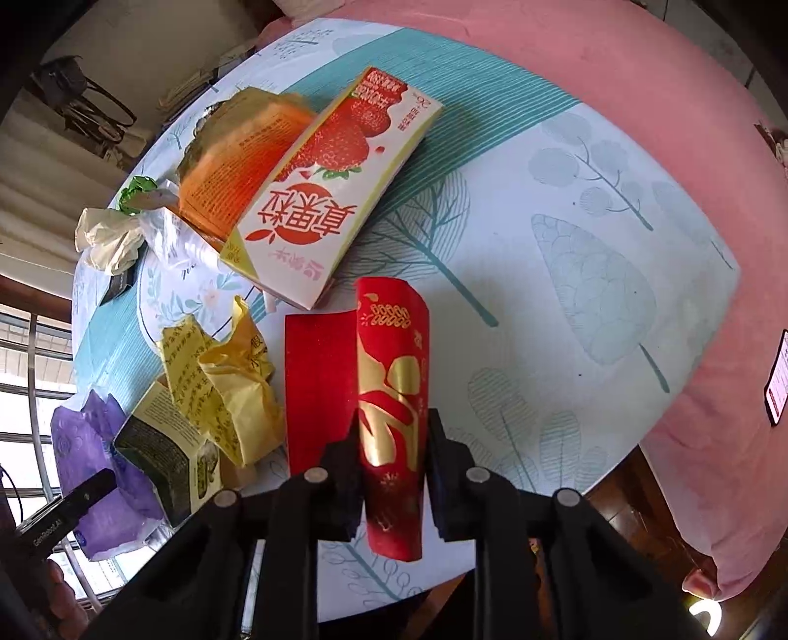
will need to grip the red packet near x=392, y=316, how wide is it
21 mm
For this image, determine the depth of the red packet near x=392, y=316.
96 mm
